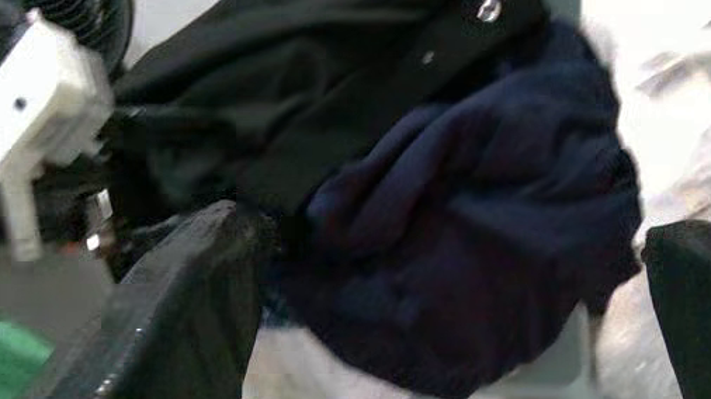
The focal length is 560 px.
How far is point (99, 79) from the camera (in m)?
0.25
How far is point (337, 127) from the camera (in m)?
0.35
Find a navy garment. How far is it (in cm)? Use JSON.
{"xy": [489, 215], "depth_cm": 32.5}
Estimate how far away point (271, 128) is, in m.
0.35
